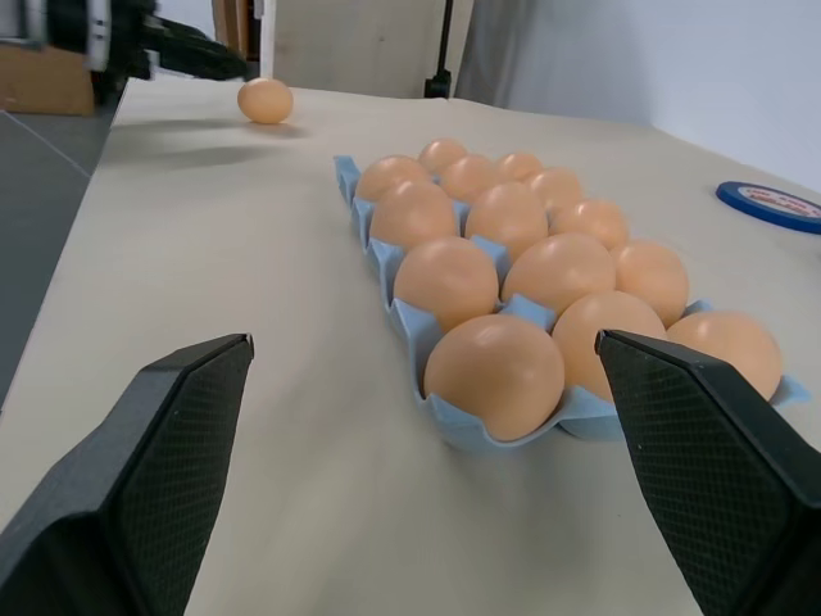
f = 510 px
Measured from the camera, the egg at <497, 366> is 14.6 centimetres away.
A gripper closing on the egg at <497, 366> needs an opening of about 4.0 centimetres.
